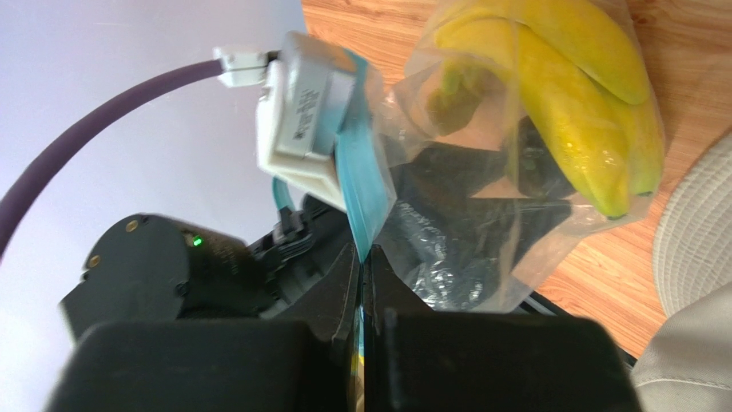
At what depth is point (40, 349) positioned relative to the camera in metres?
0.613

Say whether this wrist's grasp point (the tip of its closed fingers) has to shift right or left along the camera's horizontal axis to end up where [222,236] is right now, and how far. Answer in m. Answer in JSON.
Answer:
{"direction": "left", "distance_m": 0.065}

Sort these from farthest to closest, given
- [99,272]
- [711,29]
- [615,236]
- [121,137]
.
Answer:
[121,137]
[615,236]
[711,29]
[99,272]

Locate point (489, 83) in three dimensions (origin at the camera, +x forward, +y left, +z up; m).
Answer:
(0.176, -0.062, 0.058)

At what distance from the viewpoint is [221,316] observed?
161 mm

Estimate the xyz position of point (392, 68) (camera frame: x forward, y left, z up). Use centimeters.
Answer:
(40.7, -3.5, 15.0)

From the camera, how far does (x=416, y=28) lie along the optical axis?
0.349 meters

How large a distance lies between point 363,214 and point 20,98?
0.531 m

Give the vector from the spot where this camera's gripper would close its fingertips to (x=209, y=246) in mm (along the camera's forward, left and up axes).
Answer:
(9, 65, -1)

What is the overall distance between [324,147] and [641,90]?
0.160 metres

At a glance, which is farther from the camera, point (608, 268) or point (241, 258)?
point (608, 268)

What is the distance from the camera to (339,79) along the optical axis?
0.434 feet

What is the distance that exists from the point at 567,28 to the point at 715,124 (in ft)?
0.366

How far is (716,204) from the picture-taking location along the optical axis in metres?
0.203

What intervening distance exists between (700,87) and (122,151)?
2.048ft

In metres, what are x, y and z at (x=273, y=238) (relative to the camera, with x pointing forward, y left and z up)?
(0.204, 0.049, -0.019)

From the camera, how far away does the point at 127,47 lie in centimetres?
46.9

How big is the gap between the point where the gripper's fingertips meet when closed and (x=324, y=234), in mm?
47

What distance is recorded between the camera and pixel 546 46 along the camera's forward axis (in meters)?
0.174

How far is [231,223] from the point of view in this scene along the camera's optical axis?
0.690 m

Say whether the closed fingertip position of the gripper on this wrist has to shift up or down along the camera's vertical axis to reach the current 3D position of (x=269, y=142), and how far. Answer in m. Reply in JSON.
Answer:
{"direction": "up", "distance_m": 0.040}

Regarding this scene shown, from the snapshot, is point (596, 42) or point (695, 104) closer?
point (596, 42)

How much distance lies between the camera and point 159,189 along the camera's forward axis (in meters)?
0.585

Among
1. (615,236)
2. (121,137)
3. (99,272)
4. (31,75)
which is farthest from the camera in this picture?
(121,137)

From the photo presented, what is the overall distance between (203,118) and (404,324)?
60.1 centimetres

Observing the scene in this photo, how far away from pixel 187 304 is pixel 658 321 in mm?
339

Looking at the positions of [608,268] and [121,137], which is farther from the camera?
[121,137]
